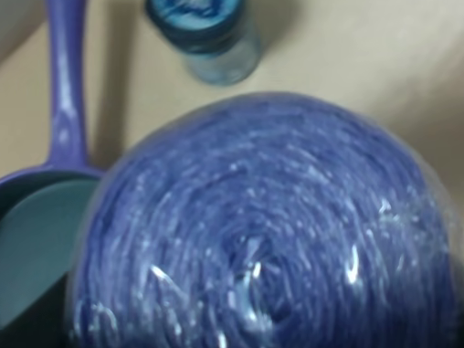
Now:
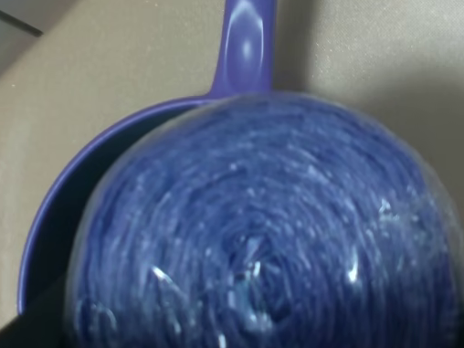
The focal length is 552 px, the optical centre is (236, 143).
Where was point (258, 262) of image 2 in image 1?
moved
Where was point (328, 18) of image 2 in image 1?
[135, 107]
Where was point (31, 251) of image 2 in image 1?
out of view
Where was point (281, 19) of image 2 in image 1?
[105, 109]
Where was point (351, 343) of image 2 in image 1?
on the gripper
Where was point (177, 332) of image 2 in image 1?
moved
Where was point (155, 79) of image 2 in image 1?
[22, 154]
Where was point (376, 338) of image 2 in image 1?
on the gripper
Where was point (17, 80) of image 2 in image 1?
out of view
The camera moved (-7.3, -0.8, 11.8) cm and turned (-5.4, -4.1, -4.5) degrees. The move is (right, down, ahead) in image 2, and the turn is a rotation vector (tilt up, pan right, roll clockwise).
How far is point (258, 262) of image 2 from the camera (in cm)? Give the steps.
Match in image 1: it moved, so can't triangulate
Depth: about 7.3 cm
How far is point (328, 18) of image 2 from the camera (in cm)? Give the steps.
Match in image 1: (135, 107)
Lens distortion: small
Without the rotation = (135, 107) rotated by (5.4, 4.1, 4.5) degrees = (180, 49)
Disparity in x = 180 - 328 = -148 px
Pixels from centre = 180 - 236 = -56 px
Depth = (focal length * move right - pixels from centre * move ahead) / disparity = (552 * (-7.3) - (-56) * 11.8) / (-148) = (-4029.6 - (-660.8)) / (-148) = -3368.8 / (-148) = 22.8 cm
